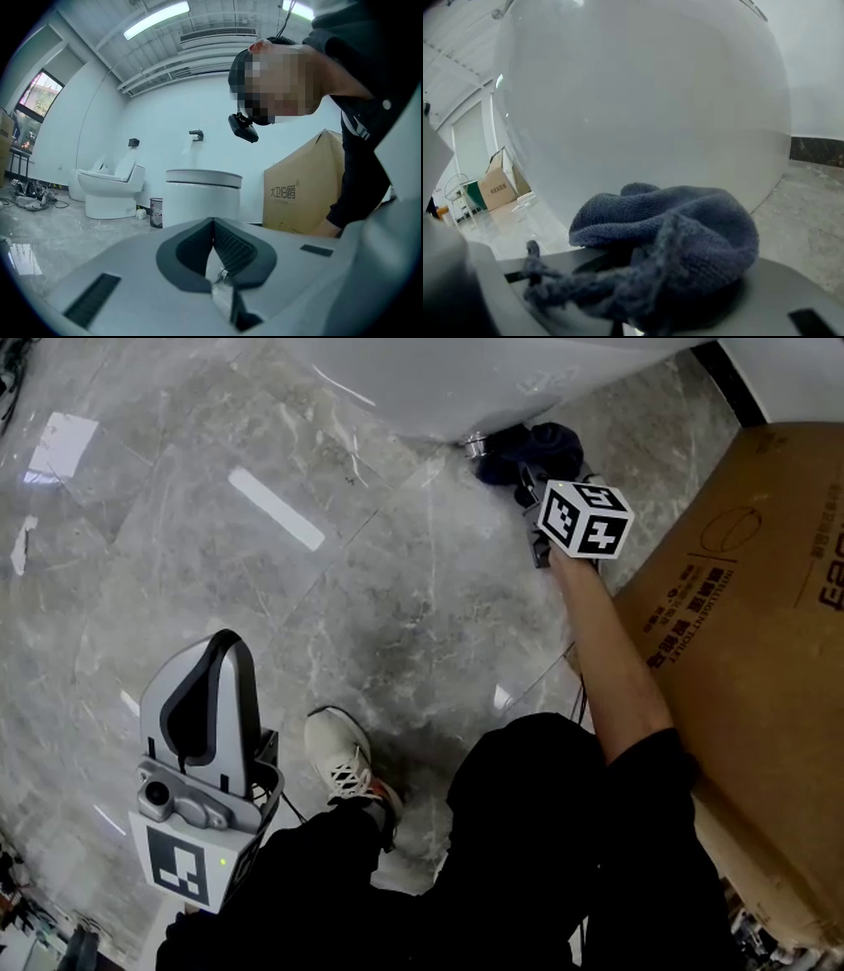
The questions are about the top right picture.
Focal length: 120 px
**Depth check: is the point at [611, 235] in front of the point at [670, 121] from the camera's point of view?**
Yes.

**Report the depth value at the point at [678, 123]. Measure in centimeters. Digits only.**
32

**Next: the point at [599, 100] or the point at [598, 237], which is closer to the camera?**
point at [598, 237]

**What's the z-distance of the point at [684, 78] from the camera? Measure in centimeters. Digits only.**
30

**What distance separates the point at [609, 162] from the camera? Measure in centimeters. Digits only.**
34

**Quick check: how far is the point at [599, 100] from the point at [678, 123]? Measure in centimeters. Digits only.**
21

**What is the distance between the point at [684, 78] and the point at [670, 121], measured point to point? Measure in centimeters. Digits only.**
13

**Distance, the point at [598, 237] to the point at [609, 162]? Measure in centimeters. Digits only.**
27

